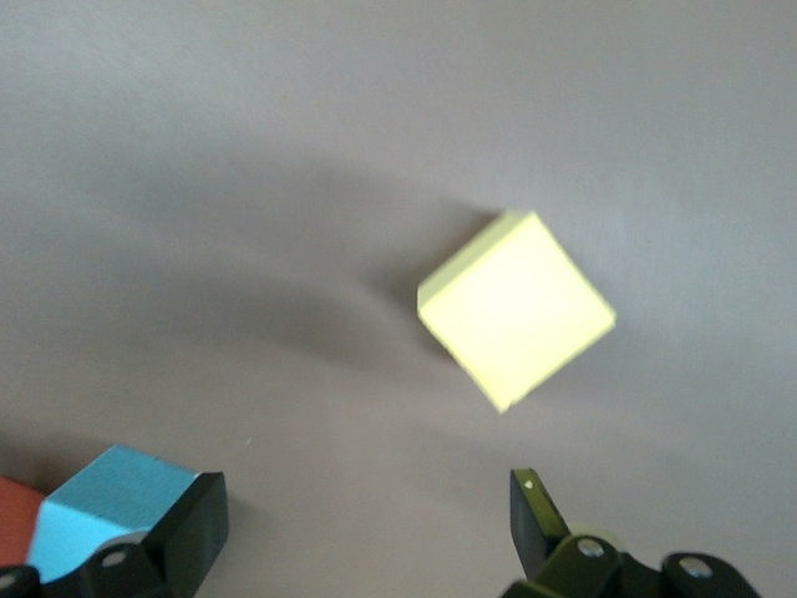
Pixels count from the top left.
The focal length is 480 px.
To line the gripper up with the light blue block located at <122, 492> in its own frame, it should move 13.1 centimeters left and 4.7 centimeters down.
